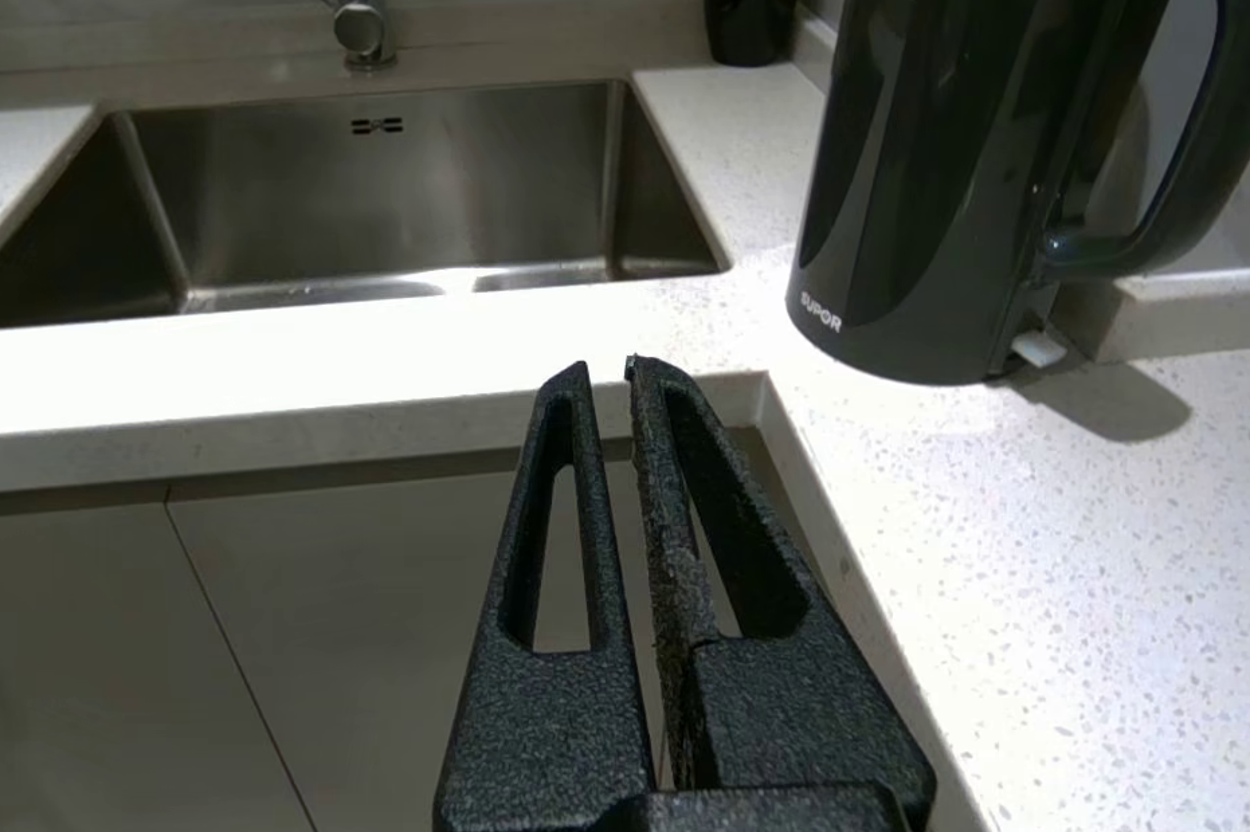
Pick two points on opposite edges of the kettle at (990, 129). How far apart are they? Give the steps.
Actual size ≈ 16.8 cm
Endpoints: (828, 97), (1238, 178)
Size in the image = √((1238 − 828)² + (178 − 97)²) = 418 px
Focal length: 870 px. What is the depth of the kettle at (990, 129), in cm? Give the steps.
Depth = focal length × actual size ÷ size in the image = 870 × 16.8 ÷ 418 = 35.0 cm
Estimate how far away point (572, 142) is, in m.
0.84
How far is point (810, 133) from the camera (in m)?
0.68
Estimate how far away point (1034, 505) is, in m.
0.39
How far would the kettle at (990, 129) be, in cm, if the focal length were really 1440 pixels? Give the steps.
Depth = focal length × actual size ÷ size in the image = 1440 × 16.8 ÷ 418 = 57.9 cm
